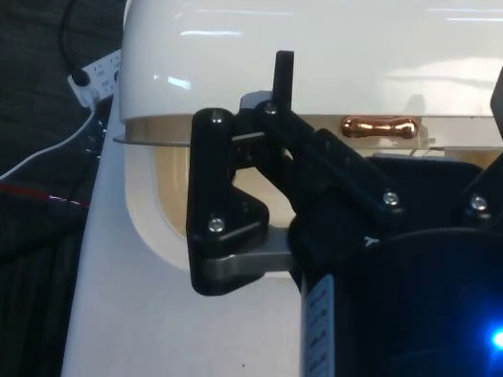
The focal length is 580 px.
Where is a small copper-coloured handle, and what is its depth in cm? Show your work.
Location: (354, 127)
Opposite edges: (341, 126), (418, 127)
Size in the image = sqrt((418 - 341)^2 + (127 - 126)^2) = 77 px
Physical size ≈ 4.3 cm
Distance = focal length * physical size / size in the image = 580 * 4.3 / 77 = 32.4 cm
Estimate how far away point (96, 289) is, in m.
0.59
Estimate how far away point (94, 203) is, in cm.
59.8
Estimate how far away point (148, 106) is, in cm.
33.3
